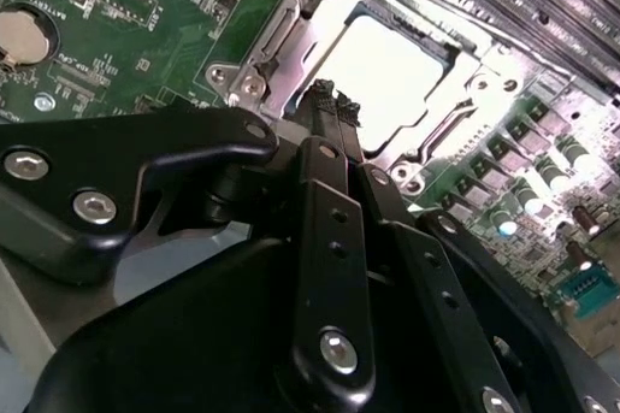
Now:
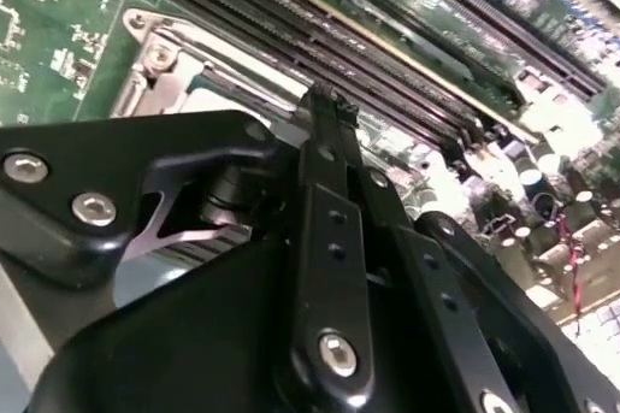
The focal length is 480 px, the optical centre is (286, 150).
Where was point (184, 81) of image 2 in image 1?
[346, 9]
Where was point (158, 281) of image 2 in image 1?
hidden
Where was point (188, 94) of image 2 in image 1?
[346, 26]
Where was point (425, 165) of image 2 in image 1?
[575, 116]
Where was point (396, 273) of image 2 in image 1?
on the gripper
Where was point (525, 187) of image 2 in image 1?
out of view
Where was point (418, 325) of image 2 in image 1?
on the gripper
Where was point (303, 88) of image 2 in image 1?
[467, 20]
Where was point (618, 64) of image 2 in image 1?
out of view
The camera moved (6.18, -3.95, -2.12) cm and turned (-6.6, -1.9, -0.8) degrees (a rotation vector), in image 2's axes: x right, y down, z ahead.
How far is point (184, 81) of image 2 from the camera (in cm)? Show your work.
Match in image 1: (346, 9)
Lens distortion: small
Without the rotation = (346, 9) rotated by (6.6, 1.9, 0.8) degrees = (368, -53)
Parallax in x = 368 - 184 = 184 px
Pixels from centre = 368 - 286 = 82 px
Depth = (focal length × move right - pixels from centre × move ahead) / parallax = (480 × 6.18 - 82 × (-2.12)) / 184 = (2966.4 - (-173.84)) / 184 = 3140.24 / 184 = 17.1 cm
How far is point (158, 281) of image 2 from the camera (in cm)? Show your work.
Match in image 1: hidden, so can't triangulate
Depth ≈ 23.9 cm
